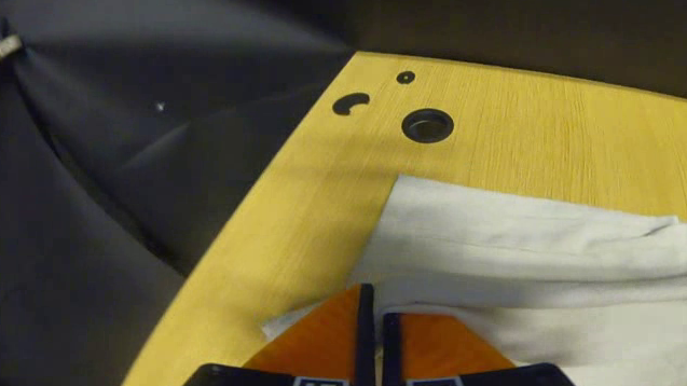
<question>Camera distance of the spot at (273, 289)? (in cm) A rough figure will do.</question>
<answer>~25 cm.</answer>
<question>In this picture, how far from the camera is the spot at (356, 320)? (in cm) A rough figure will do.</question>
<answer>~13 cm.</answer>
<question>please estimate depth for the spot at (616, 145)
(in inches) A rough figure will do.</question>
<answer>~10 in.</answer>
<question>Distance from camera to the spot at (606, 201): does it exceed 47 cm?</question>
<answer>No.</answer>
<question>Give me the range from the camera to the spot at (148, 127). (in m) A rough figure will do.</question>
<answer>~0.45 m.</answer>
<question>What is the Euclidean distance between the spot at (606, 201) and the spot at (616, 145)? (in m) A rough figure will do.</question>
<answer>~0.08 m.</answer>
